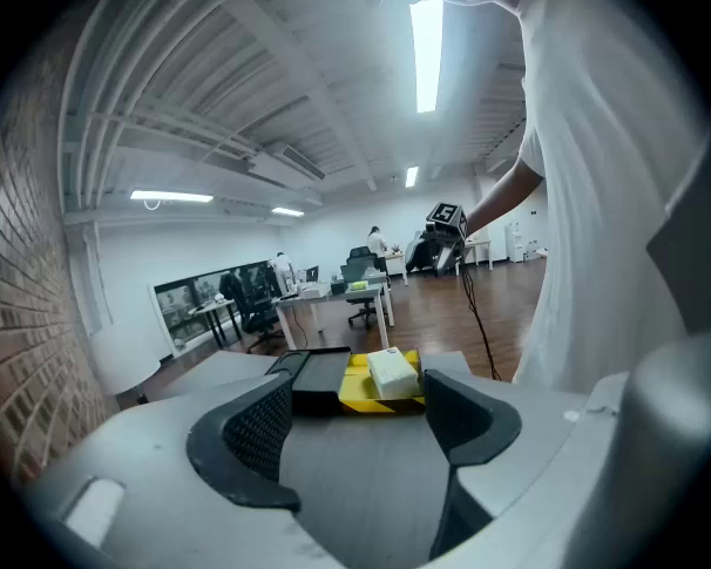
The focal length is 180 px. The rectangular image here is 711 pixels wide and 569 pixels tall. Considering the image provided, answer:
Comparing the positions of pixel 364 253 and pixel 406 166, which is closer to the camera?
pixel 364 253

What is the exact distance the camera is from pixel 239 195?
10.331 feet

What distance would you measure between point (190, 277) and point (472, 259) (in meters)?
7.205

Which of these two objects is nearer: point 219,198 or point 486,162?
point 219,198

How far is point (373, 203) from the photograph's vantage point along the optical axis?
4895mm

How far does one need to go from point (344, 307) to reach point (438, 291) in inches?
78.01

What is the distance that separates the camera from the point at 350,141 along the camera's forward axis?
2.317 meters

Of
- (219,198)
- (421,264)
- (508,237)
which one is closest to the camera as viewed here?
(421,264)

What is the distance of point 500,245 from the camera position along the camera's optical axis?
13.735 ft

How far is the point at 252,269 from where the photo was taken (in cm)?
451.3

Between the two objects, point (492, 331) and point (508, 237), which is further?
point (508, 237)

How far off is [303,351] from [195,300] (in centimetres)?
408.9

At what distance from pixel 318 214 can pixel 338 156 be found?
2.420 metres

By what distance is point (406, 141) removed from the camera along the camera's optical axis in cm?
272.5

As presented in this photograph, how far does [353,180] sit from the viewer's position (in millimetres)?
4460

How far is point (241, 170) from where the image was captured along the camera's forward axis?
215.8 cm

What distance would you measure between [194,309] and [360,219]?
484.7cm

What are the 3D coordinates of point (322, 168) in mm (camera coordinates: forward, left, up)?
(3437, 733, 2567)

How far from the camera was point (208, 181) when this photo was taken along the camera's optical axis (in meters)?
2.286

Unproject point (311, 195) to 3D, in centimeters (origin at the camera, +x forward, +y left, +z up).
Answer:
(457.2, 123.6, 251.5)

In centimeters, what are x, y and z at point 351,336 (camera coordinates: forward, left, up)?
(240.2, 5.6, -71.8)

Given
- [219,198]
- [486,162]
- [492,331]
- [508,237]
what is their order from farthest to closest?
1. [508,237]
2. [486,162]
3. [219,198]
4. [492,331]

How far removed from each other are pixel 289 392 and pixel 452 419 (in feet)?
0.313
